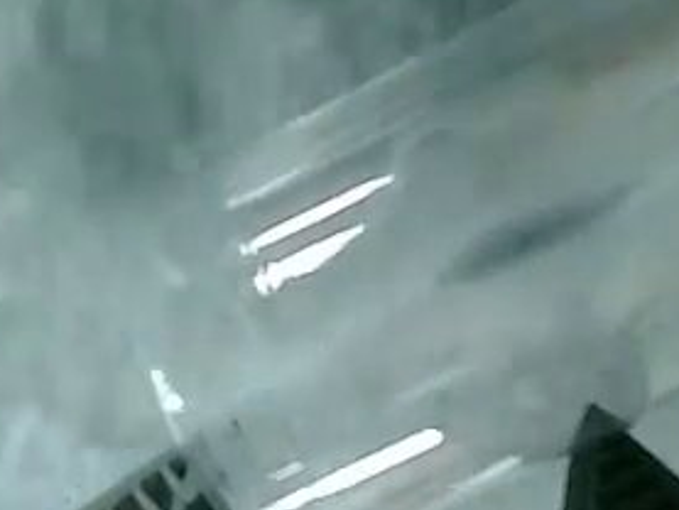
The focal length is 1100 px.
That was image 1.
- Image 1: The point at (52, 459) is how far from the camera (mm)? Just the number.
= 159
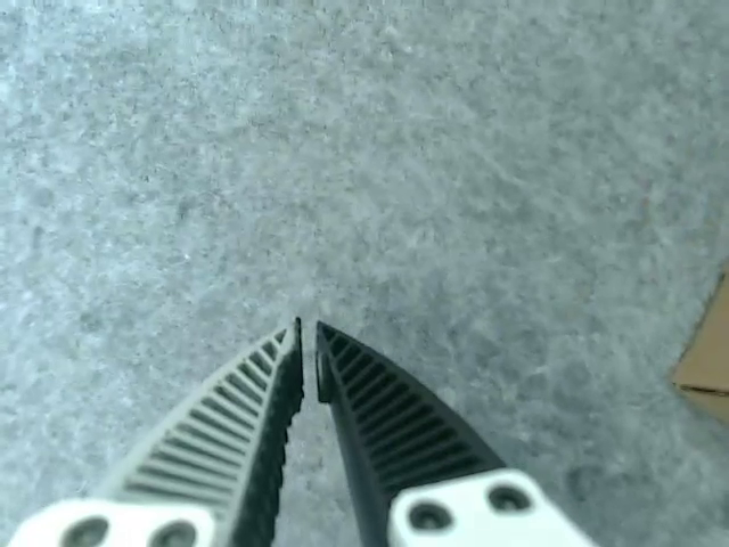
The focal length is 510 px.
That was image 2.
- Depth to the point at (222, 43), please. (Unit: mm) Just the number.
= 197
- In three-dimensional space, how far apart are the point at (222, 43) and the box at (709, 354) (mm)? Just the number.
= 217
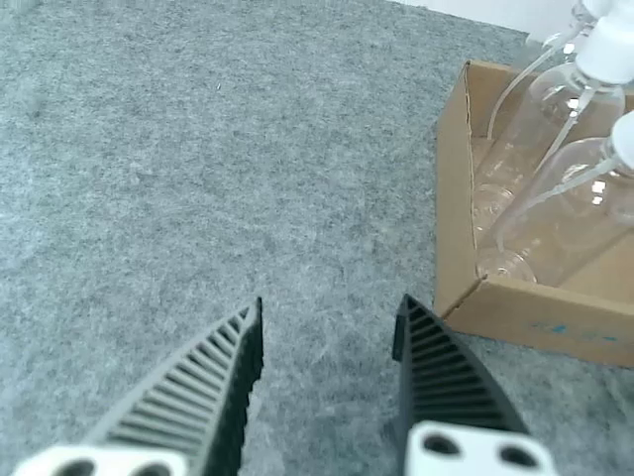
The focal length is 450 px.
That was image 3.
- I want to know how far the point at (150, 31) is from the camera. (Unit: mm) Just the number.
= 291
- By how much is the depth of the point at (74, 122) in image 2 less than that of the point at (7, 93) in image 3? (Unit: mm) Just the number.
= 70
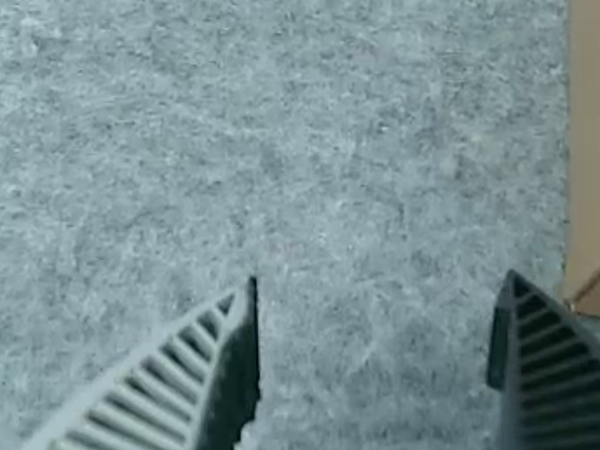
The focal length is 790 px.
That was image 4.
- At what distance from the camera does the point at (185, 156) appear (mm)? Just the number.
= 218
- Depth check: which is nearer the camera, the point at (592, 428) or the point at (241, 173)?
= point at (592, 428)
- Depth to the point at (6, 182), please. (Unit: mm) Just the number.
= 215
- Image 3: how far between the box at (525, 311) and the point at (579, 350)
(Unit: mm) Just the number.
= 44
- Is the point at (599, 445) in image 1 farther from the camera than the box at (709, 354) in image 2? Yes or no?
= no
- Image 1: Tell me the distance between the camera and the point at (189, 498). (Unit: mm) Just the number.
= 118
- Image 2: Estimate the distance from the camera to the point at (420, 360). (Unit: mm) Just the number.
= 189
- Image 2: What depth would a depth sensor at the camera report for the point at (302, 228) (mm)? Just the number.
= 192
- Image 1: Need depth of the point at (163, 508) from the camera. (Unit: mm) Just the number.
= 118
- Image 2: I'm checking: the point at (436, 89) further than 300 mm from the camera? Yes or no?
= no
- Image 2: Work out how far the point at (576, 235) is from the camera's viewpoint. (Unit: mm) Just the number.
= 200
